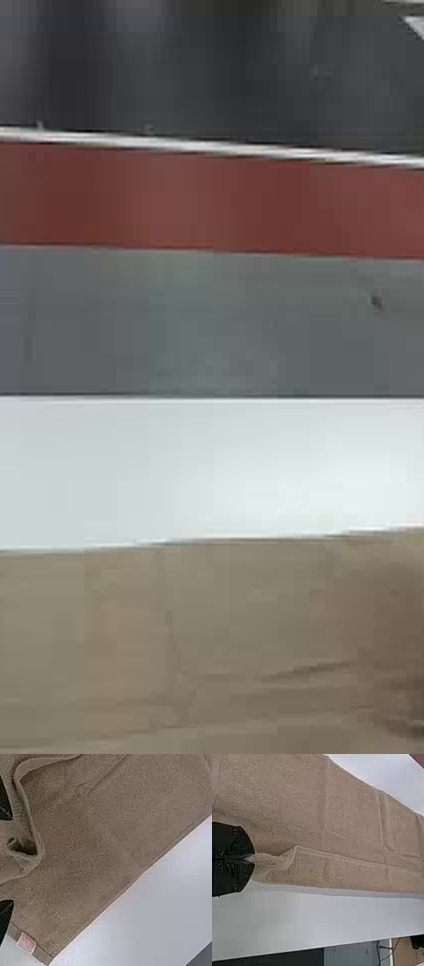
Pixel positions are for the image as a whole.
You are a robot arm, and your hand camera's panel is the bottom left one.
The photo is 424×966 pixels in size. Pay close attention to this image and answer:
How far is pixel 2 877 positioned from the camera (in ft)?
0.791

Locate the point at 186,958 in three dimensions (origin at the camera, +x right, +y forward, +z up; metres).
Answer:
(0.159, 0.410, -0.196)

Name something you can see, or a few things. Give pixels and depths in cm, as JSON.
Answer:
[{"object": "label", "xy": [26, 942], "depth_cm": 28.0}]

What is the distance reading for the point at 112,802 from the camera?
291 mm

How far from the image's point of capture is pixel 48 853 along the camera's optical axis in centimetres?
27.1

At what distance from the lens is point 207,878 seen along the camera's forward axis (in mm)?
392

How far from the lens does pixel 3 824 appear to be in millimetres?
236

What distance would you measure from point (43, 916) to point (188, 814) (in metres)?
0.281

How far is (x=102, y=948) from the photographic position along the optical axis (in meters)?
0.338

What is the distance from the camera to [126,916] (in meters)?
0.344

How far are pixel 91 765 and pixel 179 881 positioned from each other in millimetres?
247

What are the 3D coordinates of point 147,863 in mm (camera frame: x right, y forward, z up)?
(66, 330, -5)

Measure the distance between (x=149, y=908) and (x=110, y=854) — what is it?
0.128 m

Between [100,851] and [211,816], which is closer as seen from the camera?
[100,851]

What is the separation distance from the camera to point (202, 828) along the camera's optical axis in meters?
0.368

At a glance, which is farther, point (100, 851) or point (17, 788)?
point (100, 851)

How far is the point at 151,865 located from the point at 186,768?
0.527ft

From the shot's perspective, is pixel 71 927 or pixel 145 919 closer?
pixel 71 927
